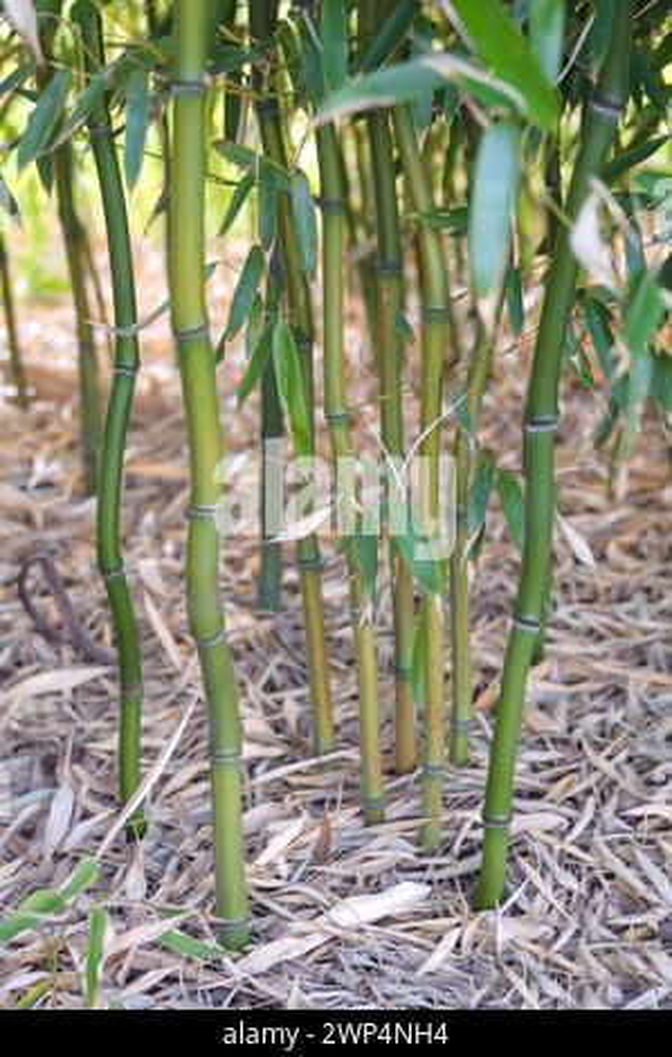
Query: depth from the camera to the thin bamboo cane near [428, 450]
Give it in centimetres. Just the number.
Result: 175.9
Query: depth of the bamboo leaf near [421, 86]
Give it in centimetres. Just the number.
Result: 136.1
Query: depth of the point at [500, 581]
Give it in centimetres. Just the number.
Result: 240.5
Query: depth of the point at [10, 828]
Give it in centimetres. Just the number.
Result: 195.6
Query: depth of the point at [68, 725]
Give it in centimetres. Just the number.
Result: 213.9
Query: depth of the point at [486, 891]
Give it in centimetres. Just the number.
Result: 180.0
